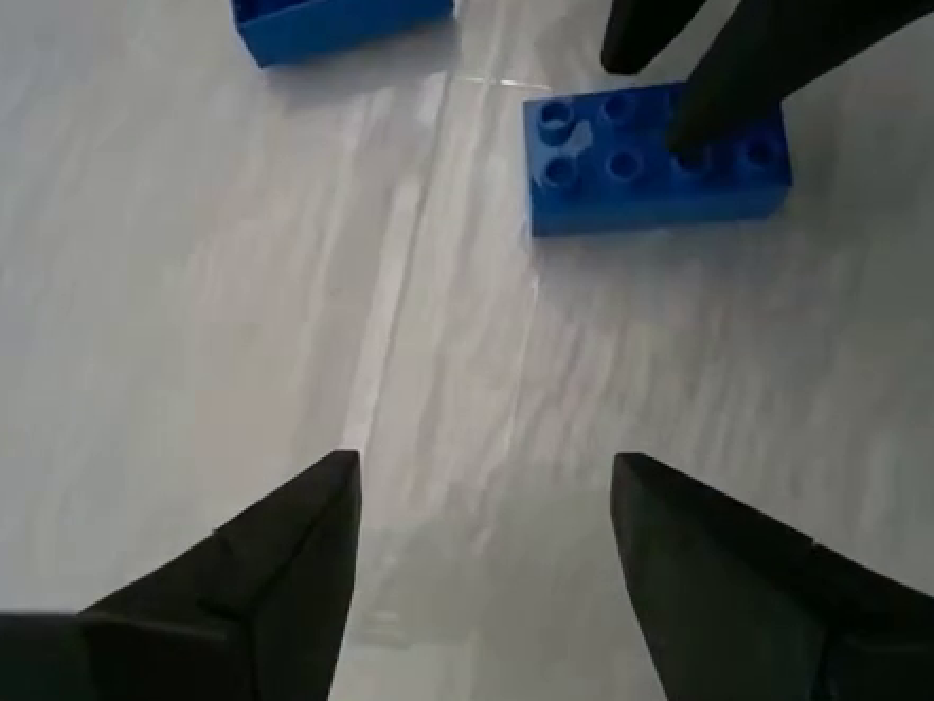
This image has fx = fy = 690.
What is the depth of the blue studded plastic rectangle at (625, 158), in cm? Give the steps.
Physical size ≈ 6.4 cm
Opposite edges: (528, 167), (785, 145)
Apparent size = sqrt((785 - 528)^2 + (167 - 145)^2) = 258 px
Distance from the camera = focal length * physical size / apparent size = 690 * 6.4 / 258 = 17.1 cm
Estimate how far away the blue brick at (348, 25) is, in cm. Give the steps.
Physical size ≈ 5.4 cm
Opposite edges: (236, 25), (411, 25)
Apparent size = 411 - 236 = 175 px
Distance from the camera = focal length * physical size / apparent size = 690 * 5.4 / 175 = 21.3 cm
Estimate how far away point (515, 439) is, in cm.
18.9
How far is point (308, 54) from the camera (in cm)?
21.7
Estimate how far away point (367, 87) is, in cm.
21.9
